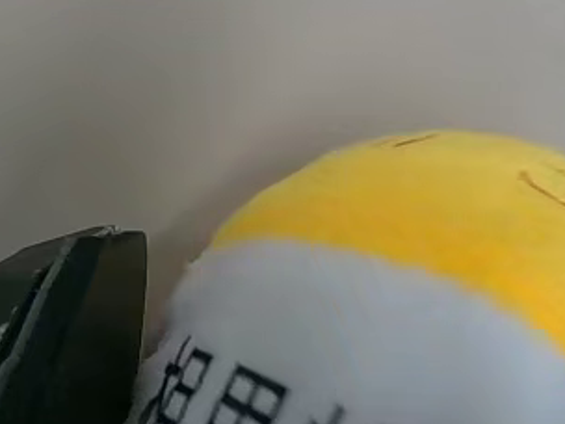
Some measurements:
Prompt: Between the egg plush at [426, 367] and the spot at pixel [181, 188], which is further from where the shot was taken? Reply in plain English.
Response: Of the spot at pixel [181, 188] and the egg plush at [426, 367], the one sitting further away is the spot at pixel [181, 188].

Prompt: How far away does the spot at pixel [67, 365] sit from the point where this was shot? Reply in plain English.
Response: Along the camera's viewing axis, the spot at pixel [67, 365] is 6.8 centimetres out.

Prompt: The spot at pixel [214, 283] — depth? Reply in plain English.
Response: In this image, the depth of the spot at pixel [214, 283] is roughly 7.7 centimetres.

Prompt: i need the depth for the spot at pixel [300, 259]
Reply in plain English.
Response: The camera sees the spot at pixel [300, 259] at a depth of 7.3 centimetres.

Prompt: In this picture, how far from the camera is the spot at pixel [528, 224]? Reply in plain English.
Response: From where the picture was taken, the spot at pixel [528, 224] is about 7.5 centimetres away.

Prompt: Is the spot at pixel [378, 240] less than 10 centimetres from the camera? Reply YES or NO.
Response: YES

